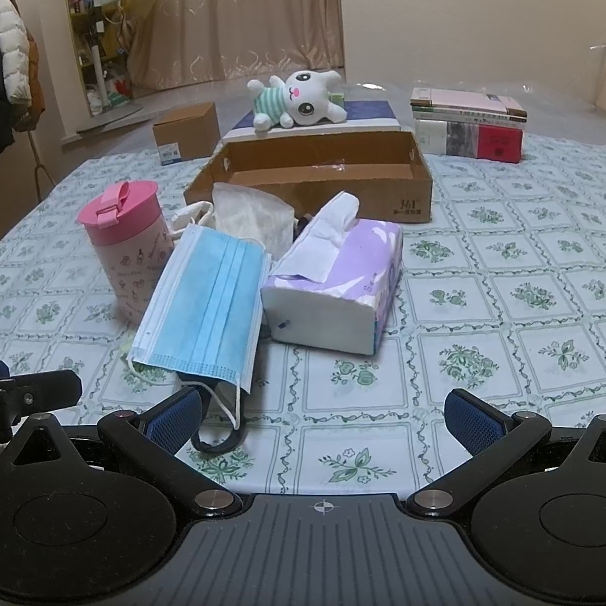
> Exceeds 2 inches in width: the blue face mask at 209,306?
Yes
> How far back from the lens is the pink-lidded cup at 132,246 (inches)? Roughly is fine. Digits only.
13
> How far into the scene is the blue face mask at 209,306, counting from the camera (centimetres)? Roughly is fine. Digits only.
29
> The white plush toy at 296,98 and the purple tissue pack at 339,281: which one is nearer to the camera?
purple tissue pack
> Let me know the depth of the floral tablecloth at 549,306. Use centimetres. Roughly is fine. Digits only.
35
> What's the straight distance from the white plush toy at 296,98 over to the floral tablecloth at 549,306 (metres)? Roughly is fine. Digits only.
0.58
